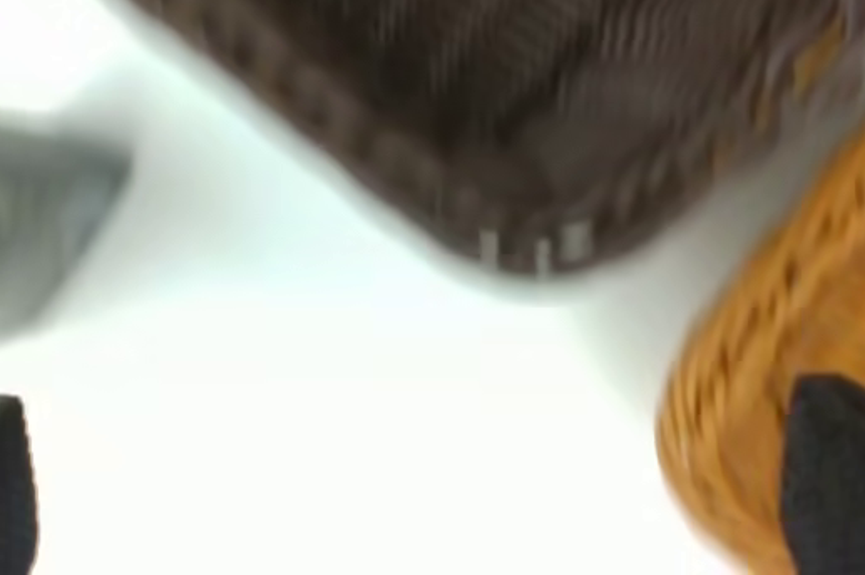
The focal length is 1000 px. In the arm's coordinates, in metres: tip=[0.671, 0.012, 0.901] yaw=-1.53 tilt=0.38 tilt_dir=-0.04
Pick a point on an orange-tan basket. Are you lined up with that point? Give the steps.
Orange-tan basket: at (758, 345)
Spot straight below the gripper: (366, 275)
Offset right in the picture ≈ 0.089 m
Offset up in the picture ≈ -0.010 m
Picture right, in the arm's axes = (cos(yaw), sin(yaw)) = (cos(-1.53), sin(-1.53)) = (0.041, -0.999)
Picture up, in the arm's axes = (-sin(yaw), cos(yaw)) = (0.999, 0.041)
Move = offset right · picture right + offset up · picture up = 0.089 · (0.041, -0.999) + (-0.010) · (0.999, 0.041) = (-0.006, -0.089) m
Target = tip + move = (0.671, 0.012) + (-0.006, -0.089) = (0.665, -0.077) m
Distance to move = √((-0.006)² + (-0.089)²) = 0.089 m
Lined up (within 0.02 m)? 0.089 ≥ 0.02, so no
